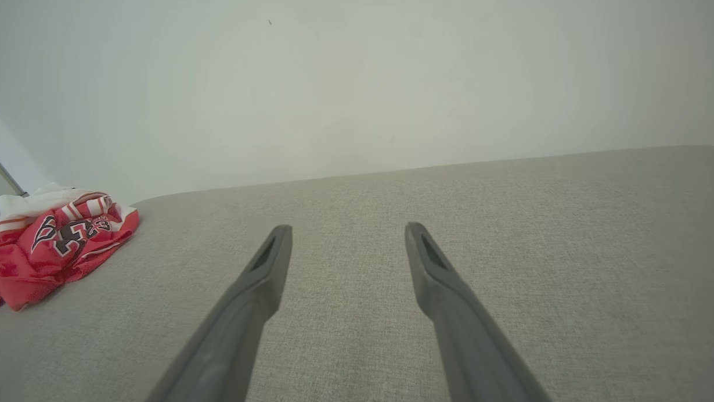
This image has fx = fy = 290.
<question>Between the garment located at (51, 243) and pixel (114, 310), which is nearer the lens? Answer in a sentence.</question>
<answer>Of pixel (114, 310) and the garment located at (51, 243), the camera is closer to pixel (114, 310).</answer>
<question>How far is pixel (202, 370) from me, looking through this camera? Answer in a sentence.</question>
<answer>Measured from the camera, pixel (202, 370) is 5.7cm away.</answer>
<question>Seen from the camera, which is farther off, pixel (673, 63) or pixel (615, 200)? Answer in a sentence.</question>
<answer>Of pixel (673, 63) and pixel (615, 200), the more distant from the viewpoint is pixel (673, 63).</answer>
